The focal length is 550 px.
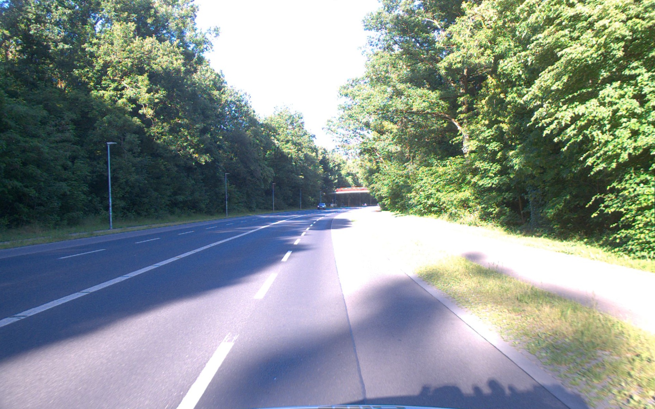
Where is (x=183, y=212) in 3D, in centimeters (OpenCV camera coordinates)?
(-1583, 116, 5833)

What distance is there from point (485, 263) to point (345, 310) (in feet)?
23.5

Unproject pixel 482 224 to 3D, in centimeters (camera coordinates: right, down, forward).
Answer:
(871, 127, 3215)

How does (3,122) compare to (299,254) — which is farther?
(3,122)

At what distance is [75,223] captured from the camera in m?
36.0

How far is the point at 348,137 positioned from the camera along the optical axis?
75.9 metres

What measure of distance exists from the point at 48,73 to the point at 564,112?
38738 millimetres

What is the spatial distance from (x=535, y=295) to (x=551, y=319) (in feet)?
5.14

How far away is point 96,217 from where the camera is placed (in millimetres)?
39212

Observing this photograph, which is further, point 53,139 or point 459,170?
point 459,170

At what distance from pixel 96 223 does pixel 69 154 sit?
6976mm

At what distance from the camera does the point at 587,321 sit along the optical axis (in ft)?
22.8

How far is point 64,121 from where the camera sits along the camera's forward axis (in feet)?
123

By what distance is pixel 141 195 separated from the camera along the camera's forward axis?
4760 centimetres

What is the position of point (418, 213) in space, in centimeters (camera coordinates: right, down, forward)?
(851, 114, 5474)

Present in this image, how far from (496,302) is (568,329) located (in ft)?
6.77

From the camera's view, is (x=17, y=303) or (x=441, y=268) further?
(x=441, y=268)

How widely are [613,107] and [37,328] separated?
40.9 ft

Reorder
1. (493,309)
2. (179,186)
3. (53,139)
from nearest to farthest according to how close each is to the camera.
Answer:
(493,309) < (53,139) < (179,186)

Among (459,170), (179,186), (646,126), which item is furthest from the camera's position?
(179,186)

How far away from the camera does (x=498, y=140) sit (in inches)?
1119

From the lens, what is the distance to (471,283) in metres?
10.5

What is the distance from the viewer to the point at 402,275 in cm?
1225
